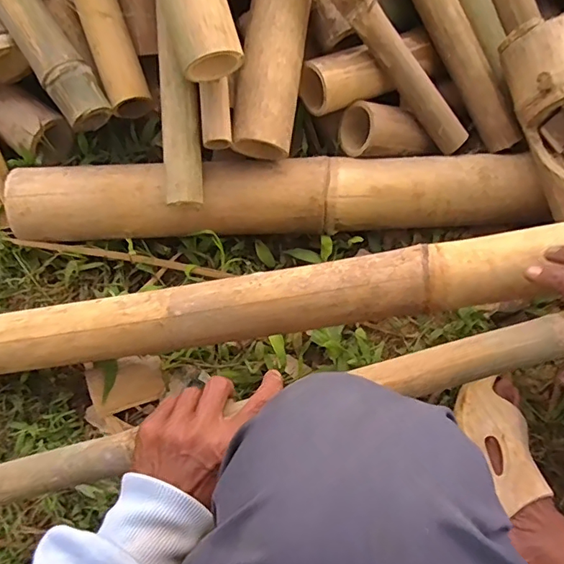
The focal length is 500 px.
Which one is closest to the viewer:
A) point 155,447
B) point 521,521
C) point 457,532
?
point 457,532

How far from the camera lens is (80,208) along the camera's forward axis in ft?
1.817

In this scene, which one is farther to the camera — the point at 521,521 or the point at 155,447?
the point at 521,521

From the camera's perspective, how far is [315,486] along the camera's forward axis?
6.48 inches

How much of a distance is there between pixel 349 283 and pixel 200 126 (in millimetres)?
230

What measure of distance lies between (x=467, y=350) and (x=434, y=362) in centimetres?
2.6

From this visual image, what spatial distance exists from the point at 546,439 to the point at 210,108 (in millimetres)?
534

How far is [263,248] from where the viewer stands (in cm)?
62.4

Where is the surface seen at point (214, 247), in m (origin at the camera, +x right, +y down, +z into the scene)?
(-0.081, -0.041, 0.608)

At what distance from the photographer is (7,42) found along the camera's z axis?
1.772 ft

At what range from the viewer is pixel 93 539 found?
32.2 cm

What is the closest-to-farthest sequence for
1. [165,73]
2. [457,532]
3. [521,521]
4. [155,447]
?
[457,532]
[155,447]
[521,521]
[165,73]

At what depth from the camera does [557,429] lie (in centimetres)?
57.8

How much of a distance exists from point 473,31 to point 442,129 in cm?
11.7

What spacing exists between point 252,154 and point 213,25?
145mm

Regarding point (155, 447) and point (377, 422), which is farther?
point (155, 447)

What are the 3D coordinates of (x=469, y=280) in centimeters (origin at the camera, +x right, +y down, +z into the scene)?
(16.7, -0.1, 44.0)

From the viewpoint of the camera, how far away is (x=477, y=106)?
23.18 inches

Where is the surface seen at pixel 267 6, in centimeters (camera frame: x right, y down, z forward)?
(-1.5, -28.7, 53.6)

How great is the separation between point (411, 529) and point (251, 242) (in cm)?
49.0

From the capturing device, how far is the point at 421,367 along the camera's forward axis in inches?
14.73

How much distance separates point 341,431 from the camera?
0.579ft

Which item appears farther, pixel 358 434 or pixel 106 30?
pixel 106 30
